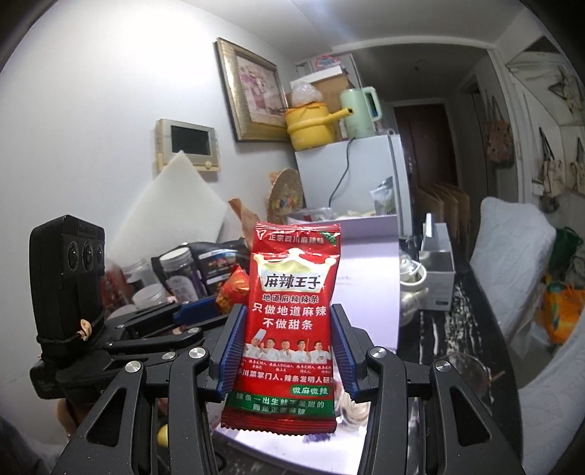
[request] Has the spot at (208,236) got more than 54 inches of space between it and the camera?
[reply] no
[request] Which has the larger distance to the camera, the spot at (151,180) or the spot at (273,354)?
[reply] spot at (151,180)
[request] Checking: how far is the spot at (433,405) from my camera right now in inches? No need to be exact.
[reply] 2
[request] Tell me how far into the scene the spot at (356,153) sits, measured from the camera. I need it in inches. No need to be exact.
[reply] 36
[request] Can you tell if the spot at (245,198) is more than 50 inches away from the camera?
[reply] no
